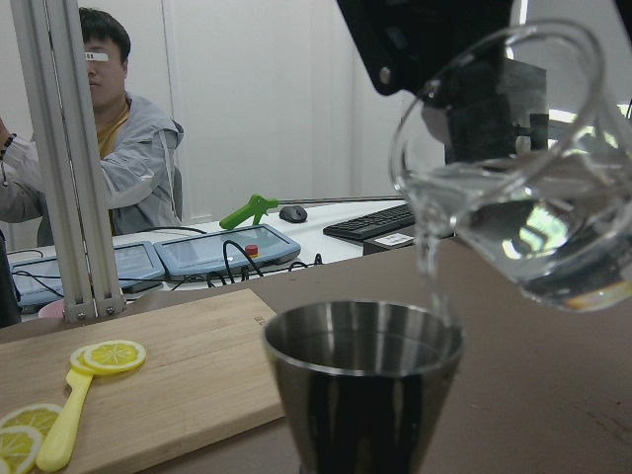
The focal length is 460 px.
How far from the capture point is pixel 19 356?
47.1cm

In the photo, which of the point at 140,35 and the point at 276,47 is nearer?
the point at 140,35

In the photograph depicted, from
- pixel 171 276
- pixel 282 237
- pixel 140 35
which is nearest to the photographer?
pixel 171 276

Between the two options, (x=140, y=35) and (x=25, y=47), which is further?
(x=140, y=35)

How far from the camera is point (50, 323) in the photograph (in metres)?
0.56

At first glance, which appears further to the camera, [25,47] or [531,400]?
[25,47]

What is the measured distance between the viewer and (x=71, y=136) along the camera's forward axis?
51.2cm

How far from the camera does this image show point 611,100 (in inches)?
6.07

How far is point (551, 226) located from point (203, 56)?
8.572 ft

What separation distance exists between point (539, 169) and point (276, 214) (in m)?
1.35

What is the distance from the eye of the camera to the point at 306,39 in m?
2.70

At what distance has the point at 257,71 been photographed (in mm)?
2607

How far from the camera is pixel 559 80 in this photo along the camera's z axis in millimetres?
153

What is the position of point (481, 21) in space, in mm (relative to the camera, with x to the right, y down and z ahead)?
(52, -70, 146)

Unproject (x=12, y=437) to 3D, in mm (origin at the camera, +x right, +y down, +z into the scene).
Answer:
(-233, 152, 349)

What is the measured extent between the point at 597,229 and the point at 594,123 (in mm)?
28

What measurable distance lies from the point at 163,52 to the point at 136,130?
47.13 inches

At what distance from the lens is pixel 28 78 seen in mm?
479

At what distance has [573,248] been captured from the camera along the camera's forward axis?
0.366 ft

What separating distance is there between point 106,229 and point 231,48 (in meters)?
2.21

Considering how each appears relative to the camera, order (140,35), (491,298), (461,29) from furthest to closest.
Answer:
(140,35), (491,298), (461,29)

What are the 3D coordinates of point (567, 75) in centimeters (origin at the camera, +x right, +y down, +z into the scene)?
(8.4, -5.5, 15.3)

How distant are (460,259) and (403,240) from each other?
22.3 cm
